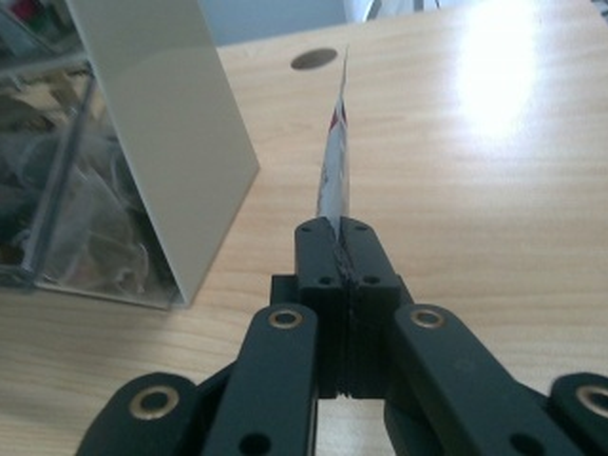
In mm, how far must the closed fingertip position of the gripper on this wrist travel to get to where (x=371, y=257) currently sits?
24

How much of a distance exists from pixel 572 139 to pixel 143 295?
26.0cm

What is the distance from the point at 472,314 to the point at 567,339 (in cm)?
3.6

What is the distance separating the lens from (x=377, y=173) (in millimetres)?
270

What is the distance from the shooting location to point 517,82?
11.96 inches

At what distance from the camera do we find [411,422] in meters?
0.066

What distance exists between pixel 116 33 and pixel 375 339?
17.0 centimetres

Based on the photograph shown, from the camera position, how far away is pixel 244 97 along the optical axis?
15.88 inches

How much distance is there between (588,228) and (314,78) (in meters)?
0.271

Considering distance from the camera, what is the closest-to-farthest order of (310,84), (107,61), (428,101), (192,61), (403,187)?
(107,61)
(192,61)
(403,187)
(428,101)
(310,84)

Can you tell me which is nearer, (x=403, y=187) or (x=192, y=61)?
(x=192, y=61)

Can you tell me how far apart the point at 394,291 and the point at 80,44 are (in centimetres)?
16.0

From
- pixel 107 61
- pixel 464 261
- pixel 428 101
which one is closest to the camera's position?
pixel 107 61

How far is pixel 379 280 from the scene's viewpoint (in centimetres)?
8.0

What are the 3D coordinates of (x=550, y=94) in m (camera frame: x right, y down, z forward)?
(0.169, -0.092, 0.285)

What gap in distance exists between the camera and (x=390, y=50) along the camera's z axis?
1.301 feet

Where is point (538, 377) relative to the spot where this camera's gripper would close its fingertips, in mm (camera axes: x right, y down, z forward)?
(84, 51, 48)

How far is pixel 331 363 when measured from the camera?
80 mm

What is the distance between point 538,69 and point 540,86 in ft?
0.084

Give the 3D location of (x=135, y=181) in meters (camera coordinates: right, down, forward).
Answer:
(-0.077, -0.021, 0.188)

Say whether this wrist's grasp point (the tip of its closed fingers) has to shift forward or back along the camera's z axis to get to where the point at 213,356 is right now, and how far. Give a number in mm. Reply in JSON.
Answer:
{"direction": "forward", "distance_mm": 88}

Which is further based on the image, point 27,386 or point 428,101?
point 428,101

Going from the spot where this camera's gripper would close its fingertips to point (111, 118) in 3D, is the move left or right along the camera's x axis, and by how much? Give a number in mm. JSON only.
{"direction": "left", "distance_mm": 92}

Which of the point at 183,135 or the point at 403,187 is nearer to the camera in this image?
the point at 183,135

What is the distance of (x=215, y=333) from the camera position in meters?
0.211

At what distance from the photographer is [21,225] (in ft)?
0.638

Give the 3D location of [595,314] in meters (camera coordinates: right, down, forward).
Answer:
(0.120, 0.036, 0.172)
